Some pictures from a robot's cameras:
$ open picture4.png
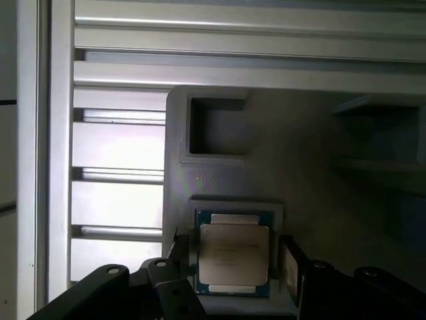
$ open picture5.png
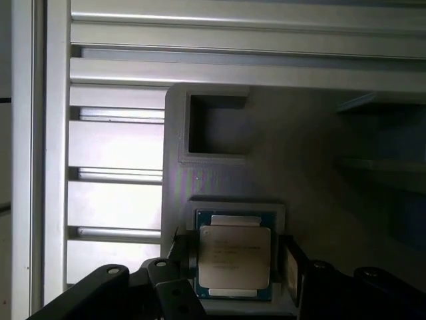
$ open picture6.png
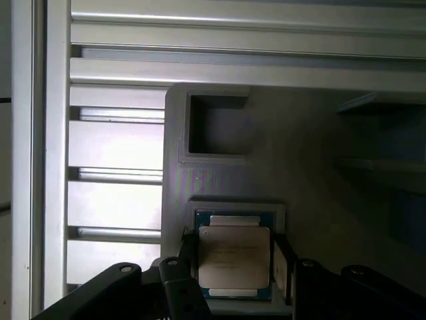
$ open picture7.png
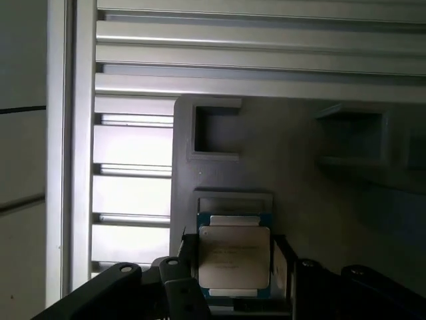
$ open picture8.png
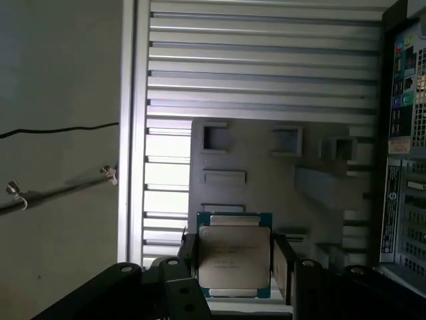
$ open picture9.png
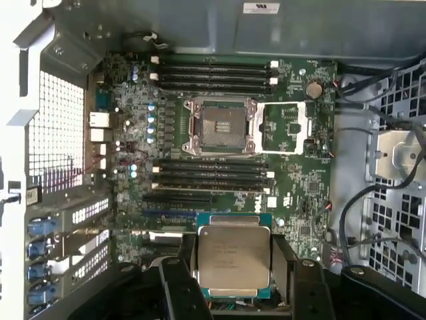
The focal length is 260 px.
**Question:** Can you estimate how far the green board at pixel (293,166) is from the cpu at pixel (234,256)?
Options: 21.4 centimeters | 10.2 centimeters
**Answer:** 21.4 centimeters

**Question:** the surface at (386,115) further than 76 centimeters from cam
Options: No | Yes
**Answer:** No

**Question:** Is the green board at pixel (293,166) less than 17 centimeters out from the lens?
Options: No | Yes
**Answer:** No

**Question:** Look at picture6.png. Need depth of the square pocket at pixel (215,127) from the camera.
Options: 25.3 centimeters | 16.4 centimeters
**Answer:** 16.4 centimeters

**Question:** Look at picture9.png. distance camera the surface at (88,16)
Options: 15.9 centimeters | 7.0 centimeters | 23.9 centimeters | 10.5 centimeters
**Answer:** 23.9 centimeters

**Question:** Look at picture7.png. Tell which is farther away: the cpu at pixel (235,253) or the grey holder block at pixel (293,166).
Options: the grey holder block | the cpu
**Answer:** the grey holder block

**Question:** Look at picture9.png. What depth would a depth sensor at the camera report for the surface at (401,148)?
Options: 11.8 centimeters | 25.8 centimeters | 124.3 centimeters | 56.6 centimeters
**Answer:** 25.8 centimeters

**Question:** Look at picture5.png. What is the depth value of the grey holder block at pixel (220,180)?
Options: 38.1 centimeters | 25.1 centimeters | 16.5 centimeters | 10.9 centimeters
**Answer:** 16.5 centimeters

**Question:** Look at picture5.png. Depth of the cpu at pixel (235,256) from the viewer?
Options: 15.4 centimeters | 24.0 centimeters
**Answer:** 15.4 centimeters

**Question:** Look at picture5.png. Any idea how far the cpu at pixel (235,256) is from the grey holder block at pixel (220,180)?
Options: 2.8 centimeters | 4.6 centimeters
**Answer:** 4.6 centimeters

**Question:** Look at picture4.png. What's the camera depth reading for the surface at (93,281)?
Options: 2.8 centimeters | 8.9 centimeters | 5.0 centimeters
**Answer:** 8.9 centimeters

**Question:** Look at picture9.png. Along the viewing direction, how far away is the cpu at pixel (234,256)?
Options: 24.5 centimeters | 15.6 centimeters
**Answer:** 15.6 centimeters

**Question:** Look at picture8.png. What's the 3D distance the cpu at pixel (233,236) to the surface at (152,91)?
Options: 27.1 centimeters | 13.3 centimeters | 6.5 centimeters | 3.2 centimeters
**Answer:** 27.1 centimeters

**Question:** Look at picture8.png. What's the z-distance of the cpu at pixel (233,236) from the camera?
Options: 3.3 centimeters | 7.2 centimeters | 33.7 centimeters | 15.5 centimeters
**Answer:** 15.5 centimeters

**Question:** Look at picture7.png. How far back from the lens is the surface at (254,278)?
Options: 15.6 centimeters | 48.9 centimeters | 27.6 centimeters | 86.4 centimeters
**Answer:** 15.6 centimeters

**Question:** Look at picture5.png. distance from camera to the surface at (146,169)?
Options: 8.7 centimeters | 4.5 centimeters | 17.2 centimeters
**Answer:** 17.2 centimeters

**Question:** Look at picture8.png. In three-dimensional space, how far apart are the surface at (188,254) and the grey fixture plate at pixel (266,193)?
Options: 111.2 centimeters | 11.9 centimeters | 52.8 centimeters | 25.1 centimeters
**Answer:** 25.1 centimeters

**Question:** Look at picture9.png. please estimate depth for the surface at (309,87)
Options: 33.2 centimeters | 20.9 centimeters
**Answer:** 33.2 centimeters

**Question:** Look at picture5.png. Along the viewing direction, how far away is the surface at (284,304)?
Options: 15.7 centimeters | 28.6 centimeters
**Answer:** 15.7 centimeters

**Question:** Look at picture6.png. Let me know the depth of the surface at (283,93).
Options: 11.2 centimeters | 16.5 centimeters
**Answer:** 16.5 centimeters

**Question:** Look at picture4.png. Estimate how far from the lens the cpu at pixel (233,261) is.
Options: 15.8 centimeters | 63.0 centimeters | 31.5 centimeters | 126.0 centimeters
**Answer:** 15.8 centimeters

